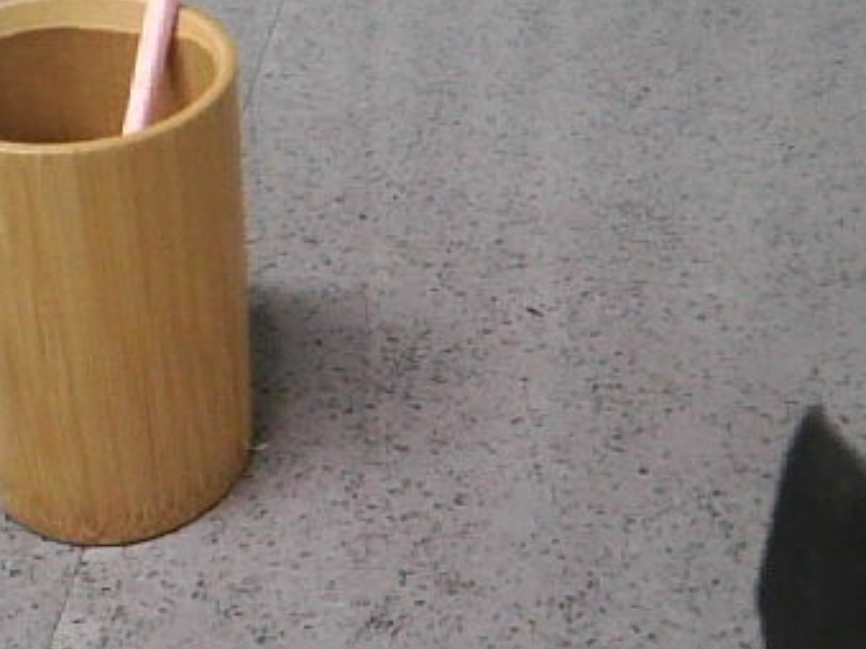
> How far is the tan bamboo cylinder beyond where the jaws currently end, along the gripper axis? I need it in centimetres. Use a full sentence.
Moving straight along its axis, the tool tip reaches the level of the tan bamboo cylinder after 16.9 cm.
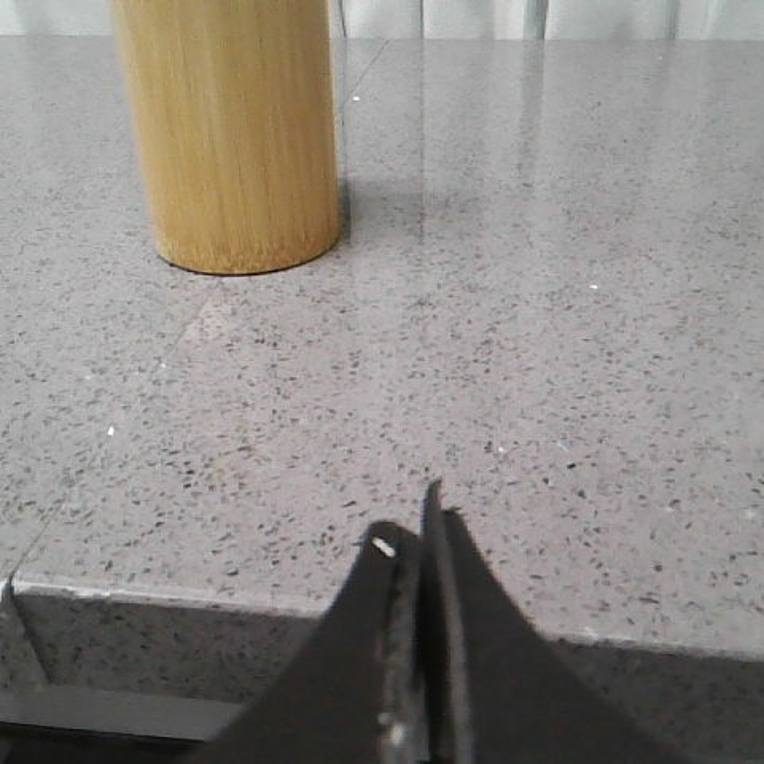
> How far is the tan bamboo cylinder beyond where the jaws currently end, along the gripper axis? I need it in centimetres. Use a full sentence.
Moving straight along its axis, the tool tip reaches the level of the tan bamboo cylinder after 19.5 cm.
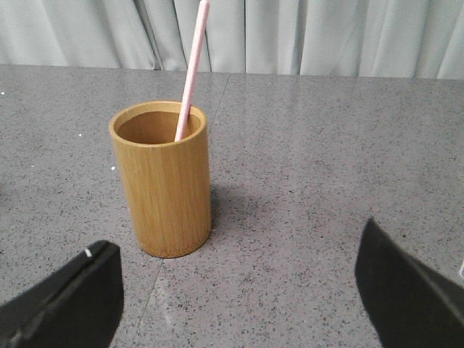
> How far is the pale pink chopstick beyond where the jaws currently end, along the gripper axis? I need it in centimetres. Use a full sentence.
Moving straight along its axis, the tool tip reaches the level of the pale pink chopstick after 21.4 cm.
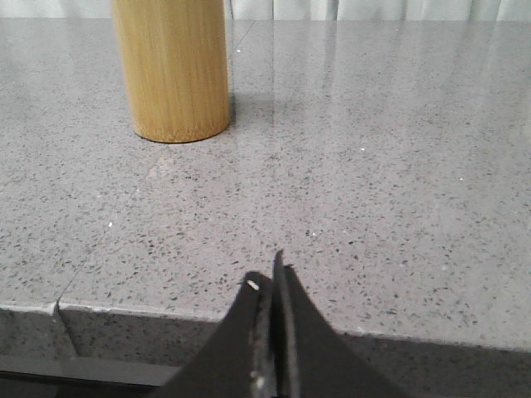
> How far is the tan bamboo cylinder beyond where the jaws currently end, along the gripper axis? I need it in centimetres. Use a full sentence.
Moving straight along its axis, the tool tip reaches the level of the tan bamboo cylinder after 19.5 cm.
